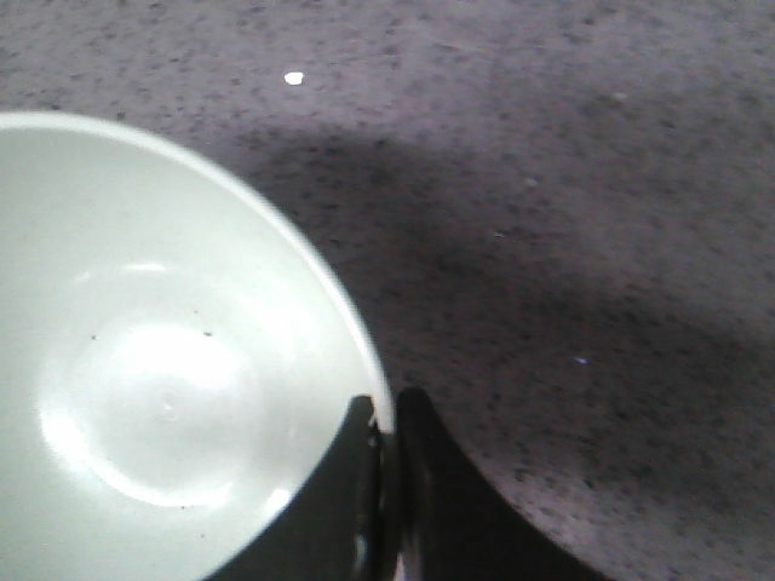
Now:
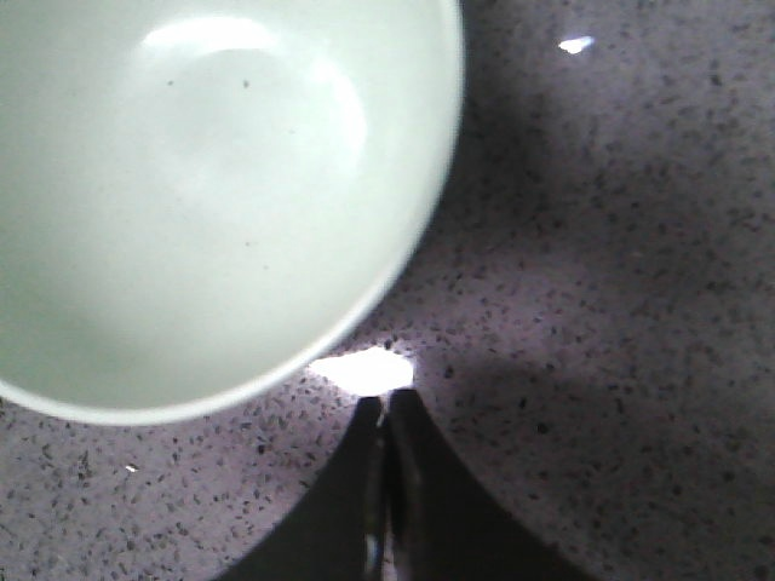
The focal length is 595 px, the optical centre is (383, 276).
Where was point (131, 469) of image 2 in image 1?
out of view
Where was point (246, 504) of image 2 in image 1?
out of view
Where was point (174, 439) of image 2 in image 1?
out of view
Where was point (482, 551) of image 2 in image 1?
on the gripper
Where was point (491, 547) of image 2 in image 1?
on the gripper
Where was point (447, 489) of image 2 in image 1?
on the gripper
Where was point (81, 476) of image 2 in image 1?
out of view
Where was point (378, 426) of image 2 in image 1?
on the gripper
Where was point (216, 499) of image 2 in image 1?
out of view
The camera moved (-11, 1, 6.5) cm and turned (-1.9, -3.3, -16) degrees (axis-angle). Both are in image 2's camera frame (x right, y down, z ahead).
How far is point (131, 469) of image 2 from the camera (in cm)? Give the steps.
Same point in image 1: out of view, so can't triangulate
Estimated depth ≈ 17.3 cm
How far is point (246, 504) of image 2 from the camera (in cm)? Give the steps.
Same point in image 1: out of view, so can't triangulate
Estimated depth ≈ 16.6 cm
